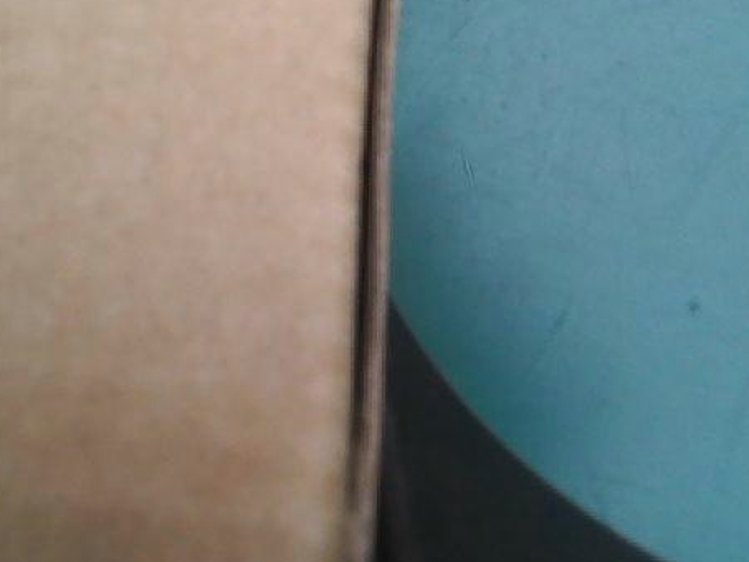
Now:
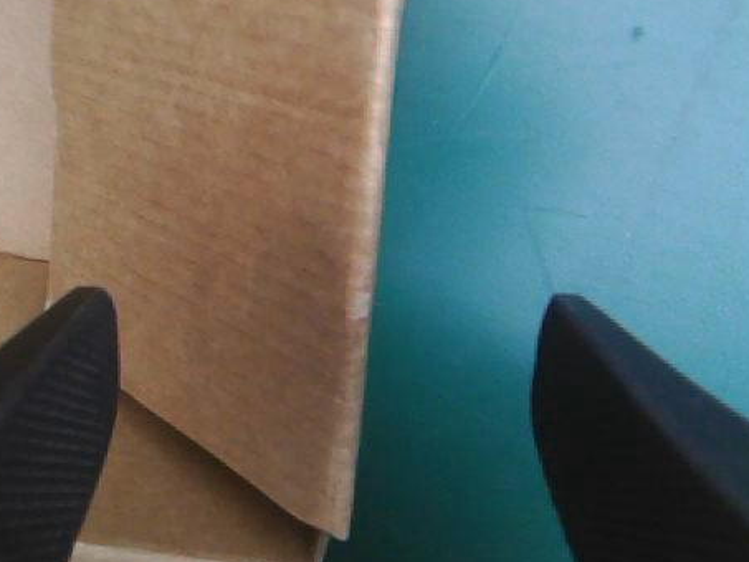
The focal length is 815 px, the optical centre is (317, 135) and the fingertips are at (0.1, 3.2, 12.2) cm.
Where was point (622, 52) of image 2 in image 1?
[681, 325]
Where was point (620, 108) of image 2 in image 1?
[685, 379]
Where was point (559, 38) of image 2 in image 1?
[621, 309]
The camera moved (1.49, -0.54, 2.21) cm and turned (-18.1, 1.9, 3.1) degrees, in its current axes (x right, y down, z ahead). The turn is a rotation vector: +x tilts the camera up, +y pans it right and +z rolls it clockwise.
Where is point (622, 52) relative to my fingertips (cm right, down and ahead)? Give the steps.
In image 1: (681, 325)
Lens distortion: small
With the camera's turn undone = (681, 325) rotated by (18.1, -1.9, -3.1) degrees = (645, 45)
Parallax in x = 645 - 622 = 23 px
Pixels from centre = 645 - 317 = 328 px
Depth = (focal length · move right - pixels from centre · move ahead) / parallax = (815 · 1.49 - 328 · 2.21) / 23 = (1214.35 - 724.88) / 23 = 489.47 / 23 = 21.3 cm
Right of the camera = (x - centre x) · depth / focal length = (622 - 317) · 21.3 / 815 = 8.0 cm
Down from the camera = (y - centre y) · depth / focal length = (52 - 135) · 21.3 / 815 = -2.2 cm
From the fingertips = (right, down, depth) - fingertips = (8.0, -2.2, 21.3) - (0.1, 3.2, 12.2) = (7.9, -5.4, 9.1) cm
Between the fingers? no
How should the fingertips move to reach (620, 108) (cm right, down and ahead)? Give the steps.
In image 1: (685, 379)
Lens distortion: small, but there's too little parallax to triangulate reliably
Estimated depth ≈ 22.2 cm
Right of the camera = (x - centre x) · depth / focal length = (620 - 317) · 22.2 / 815 = 8.3 cm
Down from the camera = (y - centre y) · depth / focal length = (108 - 135) · 22.2 / 815 = -0.7 cm
From the fingertips = (right, down, depth) - fingertips = (8.3, -0.7, 22.2) - (0.1, 3.2, 12.2) = (8.2, -3.9, 10.0) cm
Between the fingers? no
